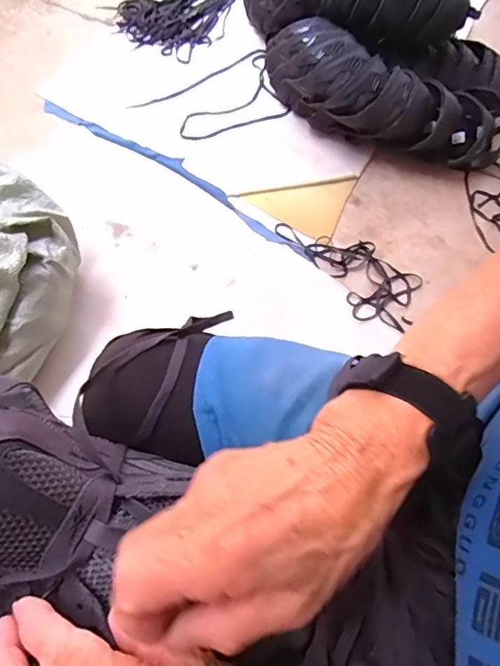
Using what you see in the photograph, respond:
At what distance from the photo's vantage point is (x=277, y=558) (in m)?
0.188

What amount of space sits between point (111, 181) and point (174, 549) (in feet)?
3.171

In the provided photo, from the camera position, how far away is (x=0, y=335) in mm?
686

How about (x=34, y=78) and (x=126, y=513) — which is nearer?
(x=126, y=513)

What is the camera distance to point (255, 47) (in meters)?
1.296

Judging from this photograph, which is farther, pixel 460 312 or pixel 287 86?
pixel 287 86

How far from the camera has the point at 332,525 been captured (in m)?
0.199

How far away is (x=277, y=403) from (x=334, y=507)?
14.8 centimetres

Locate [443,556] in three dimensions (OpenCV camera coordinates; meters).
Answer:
(0.116, 0.133, 0.294)

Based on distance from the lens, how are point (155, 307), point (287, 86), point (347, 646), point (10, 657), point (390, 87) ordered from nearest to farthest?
1. point (10, 657)
2. point (347, 646)
3. point (155, 307)
4. point (390, 87)
5. point (287, 86)

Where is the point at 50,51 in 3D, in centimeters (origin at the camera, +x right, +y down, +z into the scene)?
(-51.8, -73.1, 123.1)

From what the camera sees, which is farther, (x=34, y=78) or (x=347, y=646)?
(x=34, y=78)

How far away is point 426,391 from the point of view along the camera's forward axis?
0.226 metres

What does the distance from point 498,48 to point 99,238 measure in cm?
136.4

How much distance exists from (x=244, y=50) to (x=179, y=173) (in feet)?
1.666

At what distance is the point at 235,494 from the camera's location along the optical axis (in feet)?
0.664

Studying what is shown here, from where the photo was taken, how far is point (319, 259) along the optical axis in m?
0.970

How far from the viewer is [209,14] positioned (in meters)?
1.348

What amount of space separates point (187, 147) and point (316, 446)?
1.000 m

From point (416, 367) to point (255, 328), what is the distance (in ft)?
2.231

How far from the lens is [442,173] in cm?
111.9

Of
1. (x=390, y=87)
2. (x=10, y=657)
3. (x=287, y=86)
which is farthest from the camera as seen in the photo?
(x=287, y=86)

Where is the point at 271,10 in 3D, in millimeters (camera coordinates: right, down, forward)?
(54, -807, 1174)
